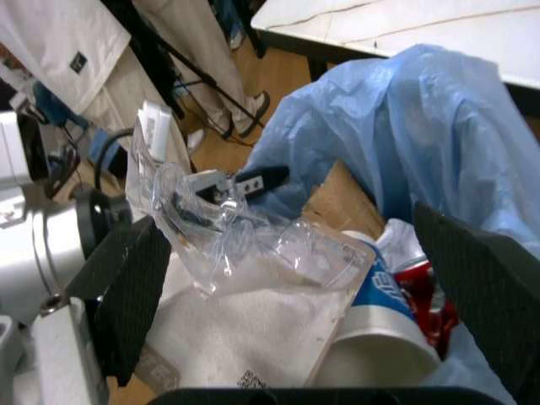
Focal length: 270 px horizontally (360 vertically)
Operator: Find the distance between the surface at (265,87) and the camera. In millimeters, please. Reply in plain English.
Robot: The distance between the lens and the surface at (265,87) is 1958 millimeters.
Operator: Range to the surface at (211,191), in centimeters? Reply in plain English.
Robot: Seen from the camera, the surface at (211,191) lies at a depth of 26.6 centimeters.
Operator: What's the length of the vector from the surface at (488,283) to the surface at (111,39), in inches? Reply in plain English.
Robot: The direct distance between the surface at (488,283) and the surface at (111,39) works out to 41.9 inches.
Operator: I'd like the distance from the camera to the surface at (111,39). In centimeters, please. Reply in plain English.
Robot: The camera is separated from the surface at (111,39) by 87.7 centimeters.
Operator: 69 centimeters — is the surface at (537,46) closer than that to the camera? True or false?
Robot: true
